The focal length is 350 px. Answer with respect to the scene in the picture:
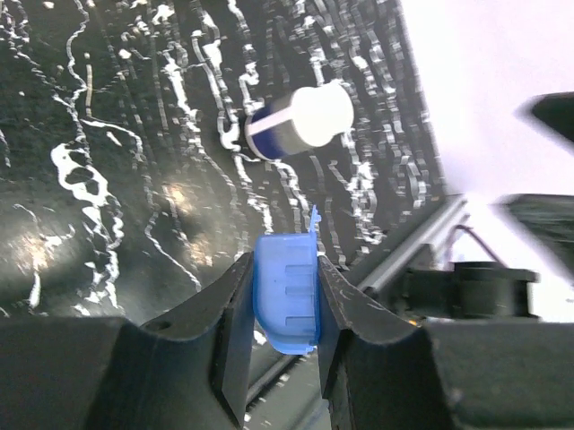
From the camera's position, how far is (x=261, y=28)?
347mm

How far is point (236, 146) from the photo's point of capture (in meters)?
0.31

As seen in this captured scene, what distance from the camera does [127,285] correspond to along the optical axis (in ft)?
0.78

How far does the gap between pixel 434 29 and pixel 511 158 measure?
0.872 ft

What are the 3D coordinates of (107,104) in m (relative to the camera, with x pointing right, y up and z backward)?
(-0.124, 0.078, -0.238)

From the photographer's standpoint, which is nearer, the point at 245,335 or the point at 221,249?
the point at 245,335

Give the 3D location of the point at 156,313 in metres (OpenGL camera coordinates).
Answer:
(-0.094, -0.068, -0.248)

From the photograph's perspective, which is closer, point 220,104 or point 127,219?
point 127,219

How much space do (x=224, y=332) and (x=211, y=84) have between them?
272 mm

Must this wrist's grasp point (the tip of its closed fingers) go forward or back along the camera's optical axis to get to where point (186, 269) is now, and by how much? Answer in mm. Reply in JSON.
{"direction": "forward", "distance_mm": 119}

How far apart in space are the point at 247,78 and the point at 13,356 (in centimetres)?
33.2

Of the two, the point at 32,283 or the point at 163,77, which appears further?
the point at 163,77

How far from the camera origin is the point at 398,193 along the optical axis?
0.51 meters

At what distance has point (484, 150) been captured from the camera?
2.094 feet

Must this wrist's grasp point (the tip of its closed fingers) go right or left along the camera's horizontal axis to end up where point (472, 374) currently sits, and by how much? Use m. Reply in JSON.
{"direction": "right", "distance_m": 0.018}

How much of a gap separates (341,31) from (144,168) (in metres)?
0.33

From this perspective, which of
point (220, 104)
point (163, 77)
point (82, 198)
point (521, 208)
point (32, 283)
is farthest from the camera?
point (220, 104)

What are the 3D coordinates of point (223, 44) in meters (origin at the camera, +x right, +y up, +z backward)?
(-0.058, 0.157, -0.313)

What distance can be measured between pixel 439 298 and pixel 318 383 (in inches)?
7.32

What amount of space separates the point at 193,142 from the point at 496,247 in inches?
26.30

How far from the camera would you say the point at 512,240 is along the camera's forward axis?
2.237 ft

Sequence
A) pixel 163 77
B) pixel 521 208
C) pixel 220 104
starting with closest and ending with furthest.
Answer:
1. pixel 521 208
2. pixel 163 77
3. pixel 220 104

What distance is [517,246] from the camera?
0.68m

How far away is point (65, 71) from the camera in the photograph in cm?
22.2

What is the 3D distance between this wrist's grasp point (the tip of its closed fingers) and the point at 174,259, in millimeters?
141

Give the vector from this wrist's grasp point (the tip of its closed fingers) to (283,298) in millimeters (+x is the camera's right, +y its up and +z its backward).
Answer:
(0, -8, 31)

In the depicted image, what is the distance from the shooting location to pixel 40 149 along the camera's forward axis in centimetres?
20.9
